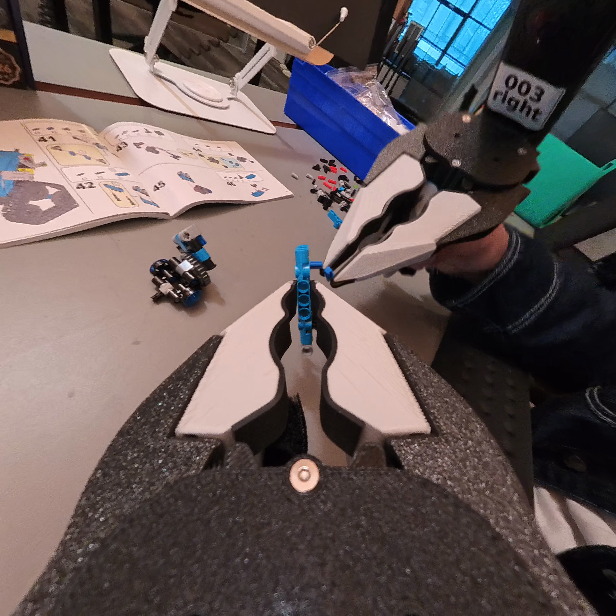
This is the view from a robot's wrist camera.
Prompt: whats closer to the camera point [185, 24] or point [534, 314]
Response: Point [534, 314]

Prompt: What's the distance from my viewpoint to point [561, 471]?
Response: 0.247 m

Prompt: What's the z-distance of point [47, 13] from the camera?
Response: 1.090 m

